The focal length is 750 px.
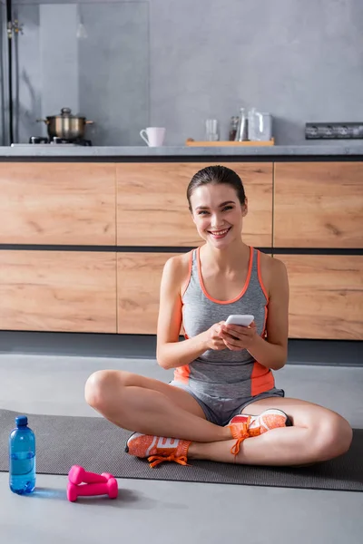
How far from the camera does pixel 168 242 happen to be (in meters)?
3.29

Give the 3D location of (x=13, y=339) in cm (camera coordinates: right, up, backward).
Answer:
(-78, -31, -350)

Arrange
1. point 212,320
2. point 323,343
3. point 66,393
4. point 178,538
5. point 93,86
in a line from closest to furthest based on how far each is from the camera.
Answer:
point 178,538, point 212,320, point 66,393, point 323,343, point 93,86

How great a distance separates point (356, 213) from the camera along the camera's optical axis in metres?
3.16

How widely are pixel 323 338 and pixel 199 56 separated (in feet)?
5.74

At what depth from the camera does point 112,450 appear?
2.07 meters

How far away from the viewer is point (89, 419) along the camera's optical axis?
2.39 metres

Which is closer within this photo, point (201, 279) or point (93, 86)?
point (201, 279)

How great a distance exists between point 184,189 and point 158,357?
1314 mm

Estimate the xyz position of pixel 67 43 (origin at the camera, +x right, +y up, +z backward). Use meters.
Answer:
(-0.62, 1.25, -4.14)

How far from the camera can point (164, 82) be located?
410cm

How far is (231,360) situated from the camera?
2.04m

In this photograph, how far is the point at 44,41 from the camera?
4.16 meters

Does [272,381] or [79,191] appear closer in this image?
[272,381]

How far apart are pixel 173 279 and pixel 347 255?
1305 millimetres

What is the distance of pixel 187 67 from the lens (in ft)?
13.4

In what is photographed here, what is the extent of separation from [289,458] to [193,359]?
0.35 m

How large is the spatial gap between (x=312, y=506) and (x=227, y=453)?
29 cm

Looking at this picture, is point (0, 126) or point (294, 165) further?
point (0, 126)

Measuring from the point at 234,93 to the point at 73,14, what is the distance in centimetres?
99

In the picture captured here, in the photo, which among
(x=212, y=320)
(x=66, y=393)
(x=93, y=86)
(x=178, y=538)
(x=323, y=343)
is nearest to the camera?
(x=178, y=538)

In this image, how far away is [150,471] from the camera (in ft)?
6.23

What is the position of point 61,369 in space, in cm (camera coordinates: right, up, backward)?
(-51, -41, -318)
